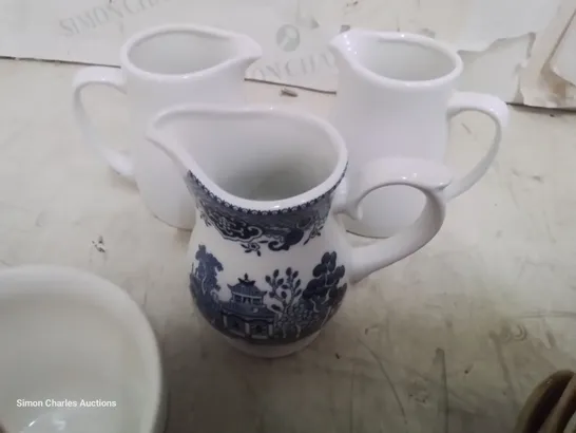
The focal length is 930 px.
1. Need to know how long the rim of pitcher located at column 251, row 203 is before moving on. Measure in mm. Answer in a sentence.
The longest measurement of the rim of pitcher located at column 251, row 203 is around 93 millimeters.
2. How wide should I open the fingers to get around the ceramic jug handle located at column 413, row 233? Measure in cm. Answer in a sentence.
The width of the ceramic jug handle located at column 413, row 233 is 5.2 centimeters.
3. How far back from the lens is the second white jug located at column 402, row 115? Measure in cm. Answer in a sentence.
Along the camera's viewing axis, the second white jug located at column 402, row 115 is 52.5 centimeters out.
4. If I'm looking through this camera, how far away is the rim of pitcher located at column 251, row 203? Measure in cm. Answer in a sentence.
The rim of pitcher located at column 251, row 203 has a depth from the camera of 43.0 centimeters.
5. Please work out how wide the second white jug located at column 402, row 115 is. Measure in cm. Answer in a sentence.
The second white jug located at column 402, row 115 has a width of 11.1 centimeters.
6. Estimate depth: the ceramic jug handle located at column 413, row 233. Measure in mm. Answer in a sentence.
The z-distance from the camera to the ceramic jug handle located at column 413, row 233 is 484 millimeters.
